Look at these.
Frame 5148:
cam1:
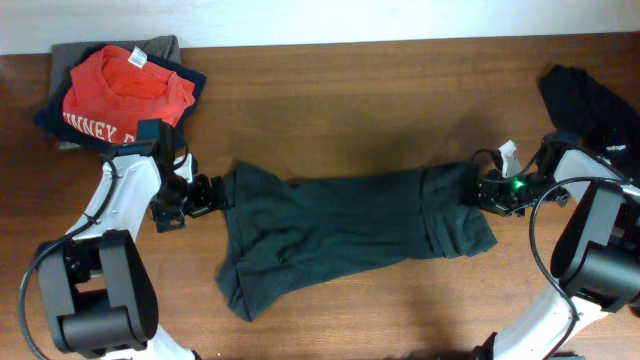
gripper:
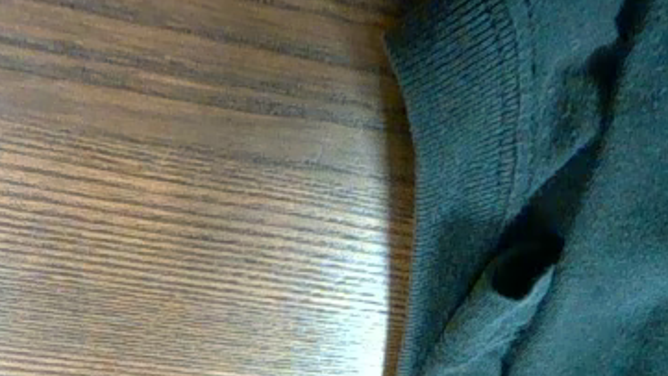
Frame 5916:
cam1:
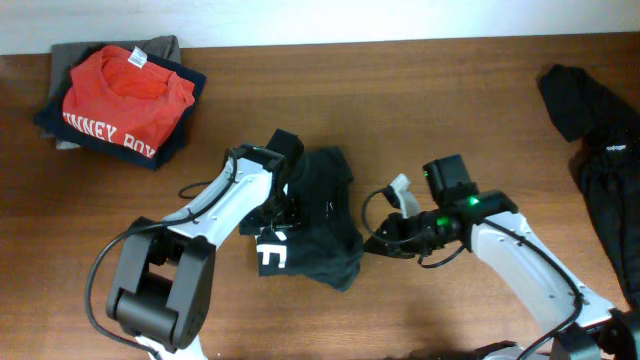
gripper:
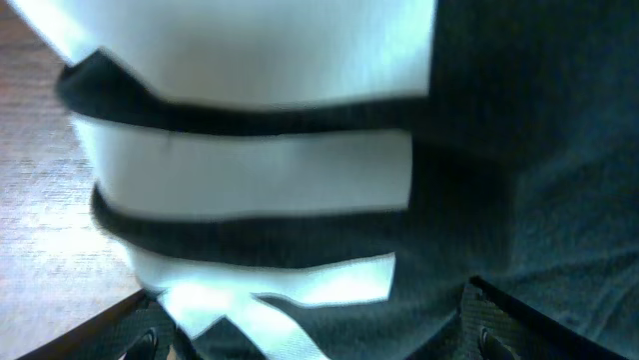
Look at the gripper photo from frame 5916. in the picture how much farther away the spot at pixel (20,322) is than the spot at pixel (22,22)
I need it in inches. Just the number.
2.3
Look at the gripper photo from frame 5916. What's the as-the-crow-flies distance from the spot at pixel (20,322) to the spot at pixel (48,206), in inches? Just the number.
2.8
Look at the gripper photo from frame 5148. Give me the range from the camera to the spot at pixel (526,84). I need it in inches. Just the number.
4.6
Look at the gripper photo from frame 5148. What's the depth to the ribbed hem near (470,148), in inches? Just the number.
4.8
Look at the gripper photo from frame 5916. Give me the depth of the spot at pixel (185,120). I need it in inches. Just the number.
2.1
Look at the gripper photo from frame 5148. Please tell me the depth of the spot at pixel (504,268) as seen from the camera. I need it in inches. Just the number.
5.4
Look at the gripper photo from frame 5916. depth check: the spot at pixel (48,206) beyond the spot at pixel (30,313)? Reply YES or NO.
NO
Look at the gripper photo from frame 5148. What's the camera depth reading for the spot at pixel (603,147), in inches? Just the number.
5.1
